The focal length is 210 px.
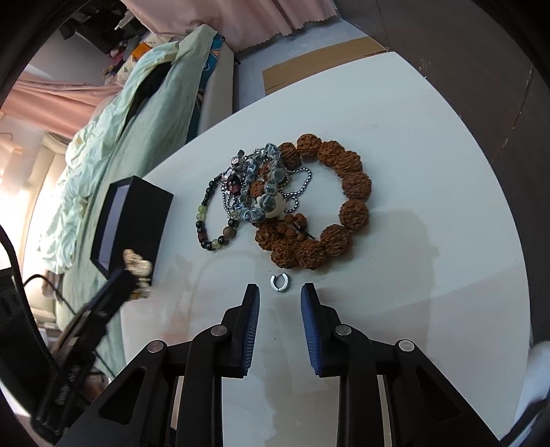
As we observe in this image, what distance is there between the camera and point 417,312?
93 millimetres

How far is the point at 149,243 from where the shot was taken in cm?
20.4

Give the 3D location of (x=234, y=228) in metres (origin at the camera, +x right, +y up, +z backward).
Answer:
(-0.035, 0.007, -0.166)

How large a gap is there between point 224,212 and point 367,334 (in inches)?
5.64

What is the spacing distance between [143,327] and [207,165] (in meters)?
0.20

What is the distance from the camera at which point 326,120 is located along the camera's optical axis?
150 mm

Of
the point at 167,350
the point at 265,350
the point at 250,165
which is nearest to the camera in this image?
the point at 167,350

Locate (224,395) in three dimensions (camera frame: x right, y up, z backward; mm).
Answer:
(-44, -130, -134)

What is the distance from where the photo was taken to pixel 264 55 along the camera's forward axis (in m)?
1.01

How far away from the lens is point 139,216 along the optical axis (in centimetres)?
18.8

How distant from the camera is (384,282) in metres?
0.11

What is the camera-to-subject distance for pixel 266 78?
2.970 ft

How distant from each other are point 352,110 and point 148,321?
11.56 inches

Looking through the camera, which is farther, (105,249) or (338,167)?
(105,249)

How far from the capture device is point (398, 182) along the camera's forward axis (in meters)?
0.11

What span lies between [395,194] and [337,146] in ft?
0.16

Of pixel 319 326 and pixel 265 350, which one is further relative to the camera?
pixel 265 350
